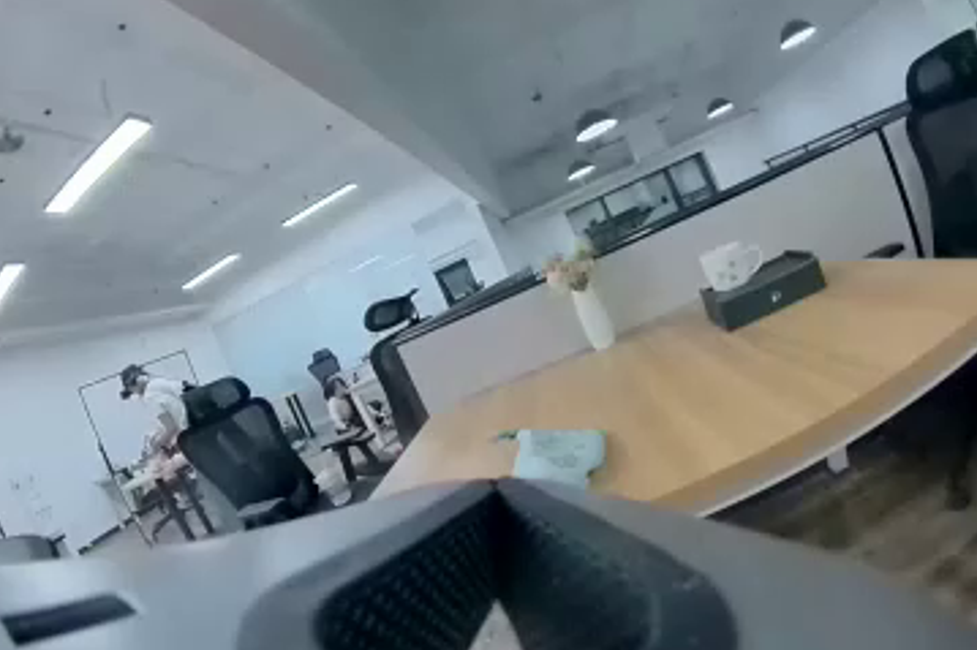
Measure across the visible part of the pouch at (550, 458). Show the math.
Actual size ≈ 12.8 cm
Edge pixels: (515, 458), (602, 458)
Size in pixels = 602 - 515 = 87 px
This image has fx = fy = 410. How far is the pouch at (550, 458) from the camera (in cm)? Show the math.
Depth = focal length · actual size / size in pixels = 410 · 12.8 / 87 = 60.3 cm
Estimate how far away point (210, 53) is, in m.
2.708
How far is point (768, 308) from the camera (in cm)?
74.9
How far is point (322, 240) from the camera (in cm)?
547.0
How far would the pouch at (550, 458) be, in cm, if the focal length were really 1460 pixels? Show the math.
Depth = focal length · actual size / size in pixels = 1460 · 12.8 / 87 = 214.8 cm
